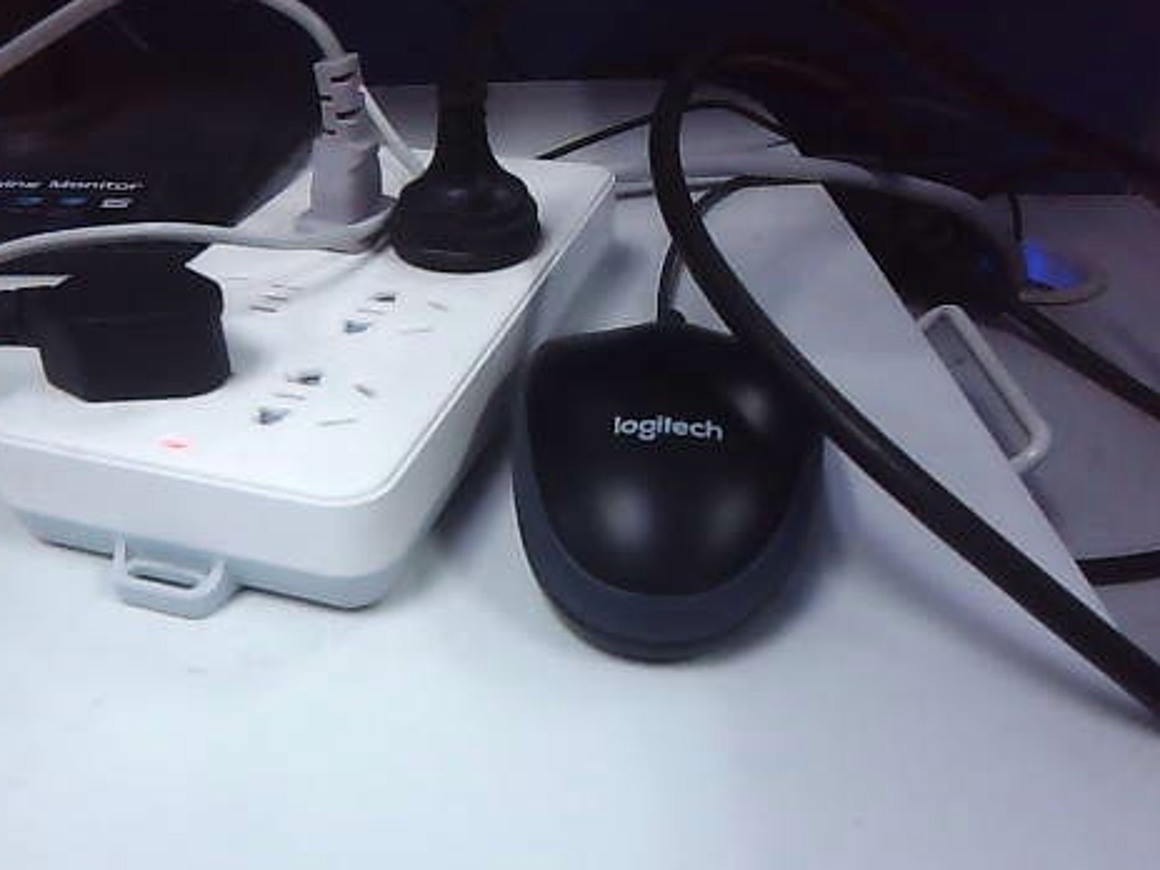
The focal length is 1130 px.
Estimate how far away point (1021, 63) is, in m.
0.514
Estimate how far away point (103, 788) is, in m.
0.185
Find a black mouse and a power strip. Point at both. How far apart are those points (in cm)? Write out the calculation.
Black mouse: pixel (663, 493), depth ≈ 19.9 cm
Power strip: pixel (321, 396), depth ≈ 23.1 cm
Difference across the image ≈ 6.7 cm
Depth difference = 23.1 − 19.9 = 3.2 cm
Straight-line distance = √(difference across the image² + depth difference²) = √(6.7² + 3.2²) = 7.4 cm
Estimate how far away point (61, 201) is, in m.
0.372
